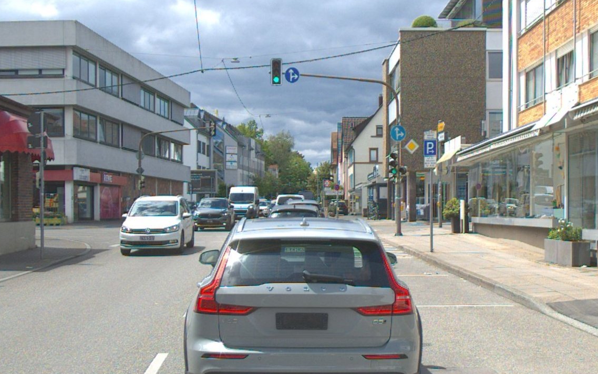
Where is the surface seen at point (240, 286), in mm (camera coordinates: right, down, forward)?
(-396, 650, 5796)

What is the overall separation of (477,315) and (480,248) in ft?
41.1

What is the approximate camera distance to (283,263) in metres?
6.90

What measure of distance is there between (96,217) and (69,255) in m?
36.4

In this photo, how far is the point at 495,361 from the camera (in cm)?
880

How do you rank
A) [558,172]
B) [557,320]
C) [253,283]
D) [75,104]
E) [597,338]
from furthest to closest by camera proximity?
[75,104], [558,172], [557,320], [597,338], [253,283]

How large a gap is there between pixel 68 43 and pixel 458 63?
80.4 feet

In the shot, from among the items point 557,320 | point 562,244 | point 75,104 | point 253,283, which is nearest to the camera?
point 253,283

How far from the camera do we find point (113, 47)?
6180 centimetres

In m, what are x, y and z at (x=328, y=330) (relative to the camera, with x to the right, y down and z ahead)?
(0.21, 0.94, 5.83)

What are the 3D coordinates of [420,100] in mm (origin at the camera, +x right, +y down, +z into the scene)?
(7219, -4890, 50389)

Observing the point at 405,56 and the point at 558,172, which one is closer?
the point at 558,172

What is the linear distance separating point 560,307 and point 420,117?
3848cm

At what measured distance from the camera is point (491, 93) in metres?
50.7

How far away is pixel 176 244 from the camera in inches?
975

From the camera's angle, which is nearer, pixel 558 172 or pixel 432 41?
pixel 558 172

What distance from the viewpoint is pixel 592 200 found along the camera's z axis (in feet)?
65.8

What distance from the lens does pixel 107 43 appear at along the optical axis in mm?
60566

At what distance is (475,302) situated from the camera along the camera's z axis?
13742 mm

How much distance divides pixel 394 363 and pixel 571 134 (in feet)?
51.3

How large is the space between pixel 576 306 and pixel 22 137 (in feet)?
50.8

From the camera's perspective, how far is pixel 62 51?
181ft

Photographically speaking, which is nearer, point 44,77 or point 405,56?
point 405,56
